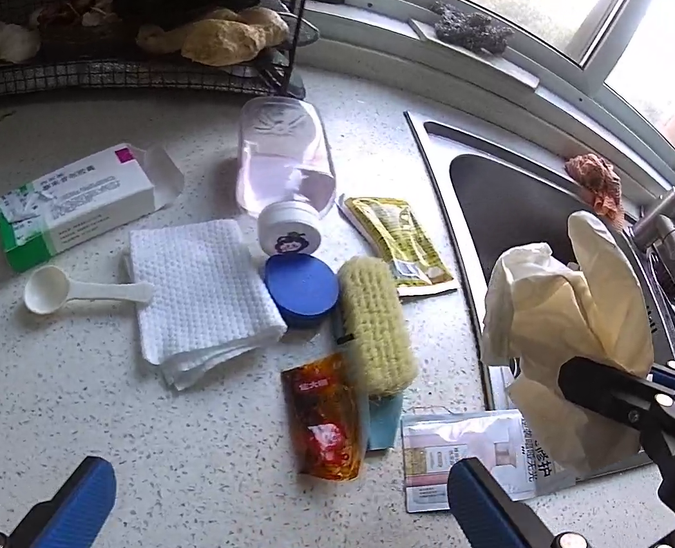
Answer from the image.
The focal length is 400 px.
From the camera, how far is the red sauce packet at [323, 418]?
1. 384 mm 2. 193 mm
2
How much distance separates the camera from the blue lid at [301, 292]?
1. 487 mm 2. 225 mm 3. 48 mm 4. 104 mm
2
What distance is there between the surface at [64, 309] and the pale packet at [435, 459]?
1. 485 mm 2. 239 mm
2
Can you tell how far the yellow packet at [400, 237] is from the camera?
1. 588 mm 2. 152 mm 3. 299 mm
3
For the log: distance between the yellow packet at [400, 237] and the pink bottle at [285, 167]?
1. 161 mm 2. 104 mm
2
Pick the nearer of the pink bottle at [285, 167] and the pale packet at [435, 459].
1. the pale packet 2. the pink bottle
1
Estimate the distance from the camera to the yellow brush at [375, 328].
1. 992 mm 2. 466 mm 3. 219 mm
3
